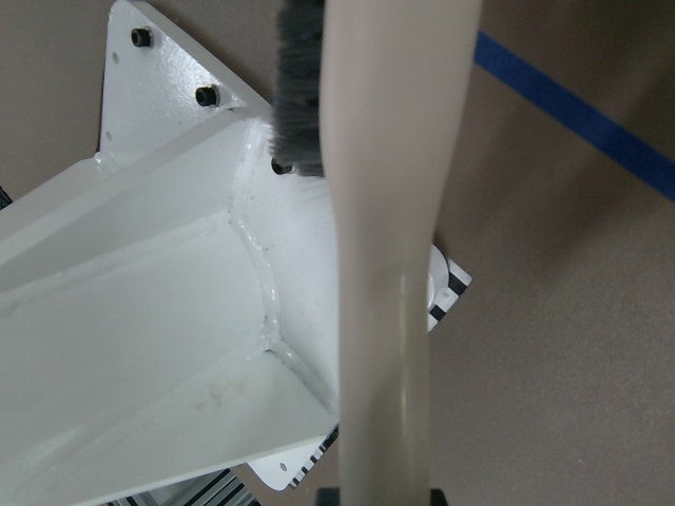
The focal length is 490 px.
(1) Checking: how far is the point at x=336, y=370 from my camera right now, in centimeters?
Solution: About 27.8 centimeters.
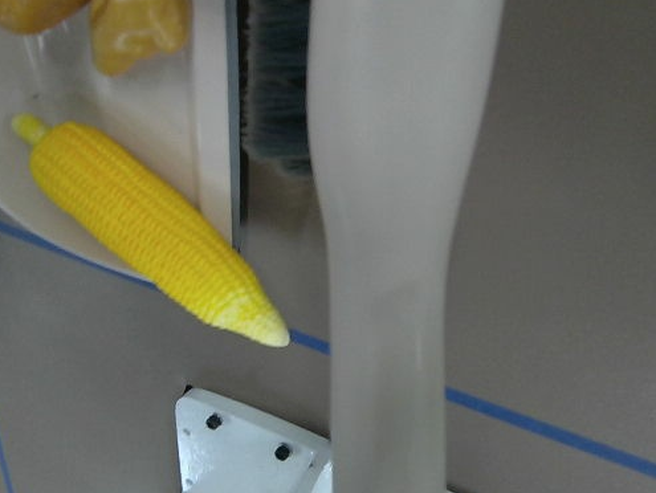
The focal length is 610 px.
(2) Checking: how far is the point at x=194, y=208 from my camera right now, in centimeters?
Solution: About 35.6 centimeters.
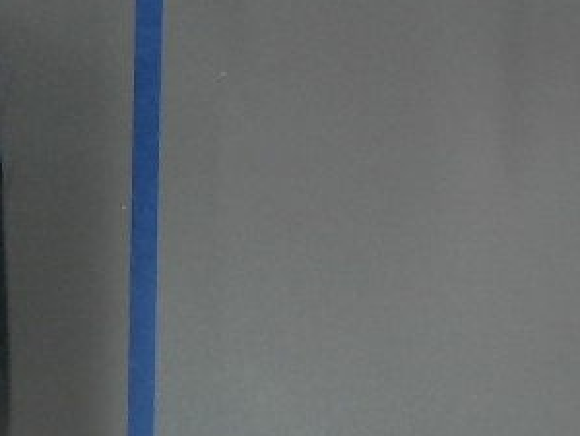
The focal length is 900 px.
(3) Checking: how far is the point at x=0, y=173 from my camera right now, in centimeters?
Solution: About 33.8 centimeters.
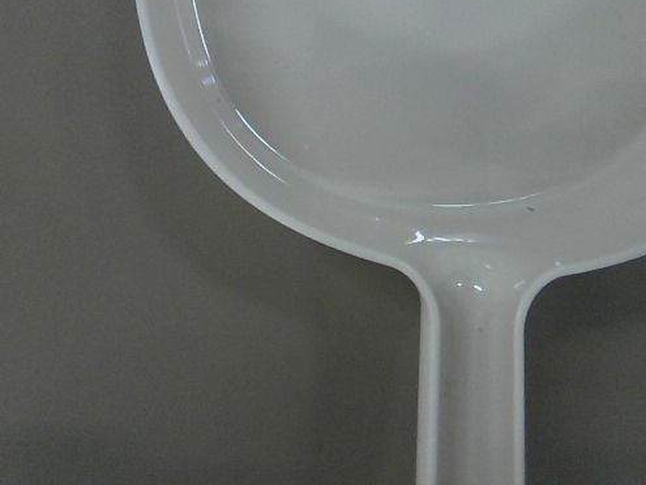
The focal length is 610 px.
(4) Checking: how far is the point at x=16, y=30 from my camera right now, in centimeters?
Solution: About 23.0 centimeters.
